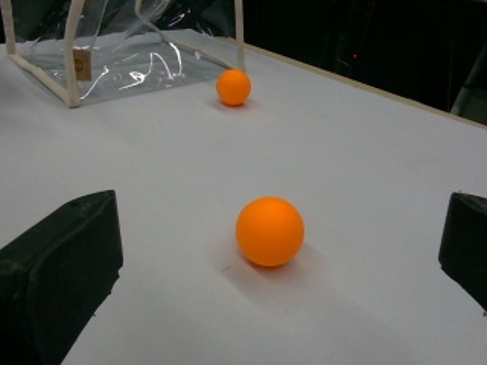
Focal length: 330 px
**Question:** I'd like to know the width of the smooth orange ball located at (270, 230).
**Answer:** 3.8 cm

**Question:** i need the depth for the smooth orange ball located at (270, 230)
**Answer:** 17.8 cm

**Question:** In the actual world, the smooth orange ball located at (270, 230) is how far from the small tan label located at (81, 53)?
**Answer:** 29.3 cm

